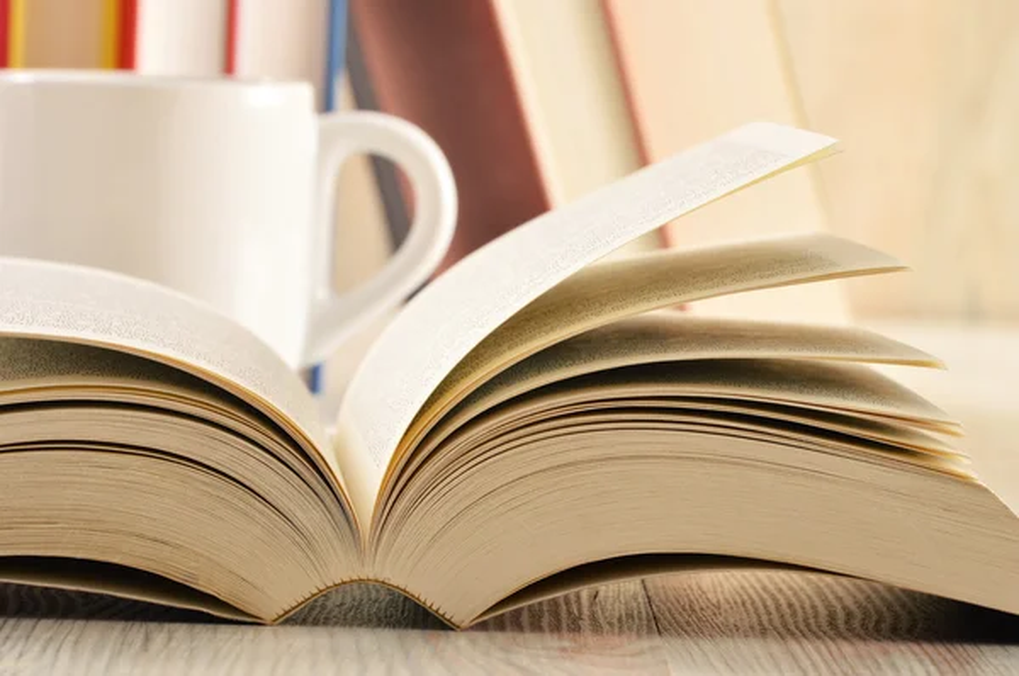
<question>What's the z-distance of the book page located at column 529, row 279 from the camera? Roughly is fine.</question>
<answer>40 cm</answer>
<question>Can you tell how far the point at column 664, row 17 is from the camera? Roughly is fine.</question>
<answer>68 cm</answer>
<question>Please estimate how far the book page located at column 529, row 279 lies from the mug handle located at column 420, row 233. Roughly is fine.</question>
<answer>19 cm</answer>
<question>Compared with the point at column 591, row 111, is the point at column 126, row 177 farther from the camera?</question>
<answer>no</answer>
<question>What distance is the mug handle located at column 420, row 233 from the camera at? Roughly is fine.</question>
<answer>59 cm</answer>
